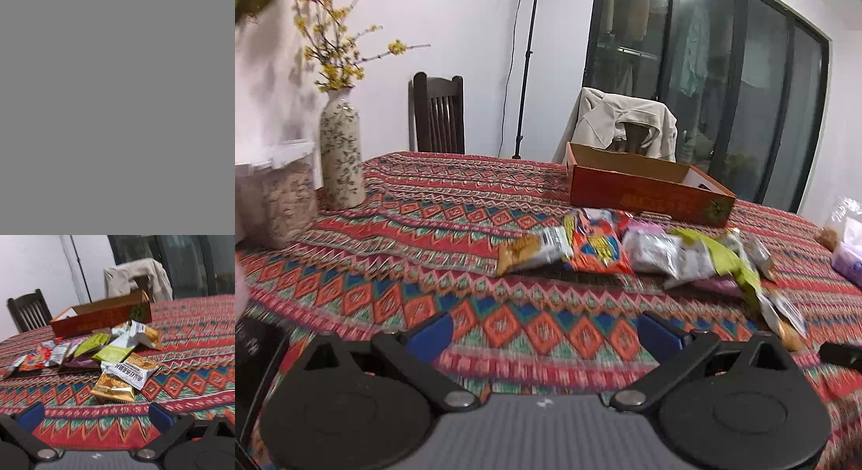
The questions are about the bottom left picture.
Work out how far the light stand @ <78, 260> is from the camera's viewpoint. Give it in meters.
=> 1.690
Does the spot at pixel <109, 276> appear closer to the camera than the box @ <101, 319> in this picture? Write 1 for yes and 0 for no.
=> 0
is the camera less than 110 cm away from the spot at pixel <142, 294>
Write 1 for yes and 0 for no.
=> 1
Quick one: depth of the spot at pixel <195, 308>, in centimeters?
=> 56.9
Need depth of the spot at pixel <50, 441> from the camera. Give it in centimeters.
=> 19.0
